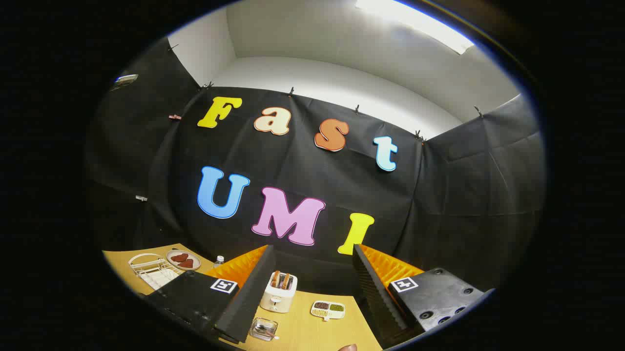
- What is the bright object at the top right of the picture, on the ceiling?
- A ceiling light
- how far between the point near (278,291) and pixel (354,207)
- 61.1cm
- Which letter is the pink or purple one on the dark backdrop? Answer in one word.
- M
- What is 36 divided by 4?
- Nine
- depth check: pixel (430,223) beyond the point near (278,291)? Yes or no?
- yes
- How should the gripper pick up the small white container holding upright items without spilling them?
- Grip its sides gently, keep it level
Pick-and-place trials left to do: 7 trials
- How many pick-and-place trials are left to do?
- There are 7 trials left to do.
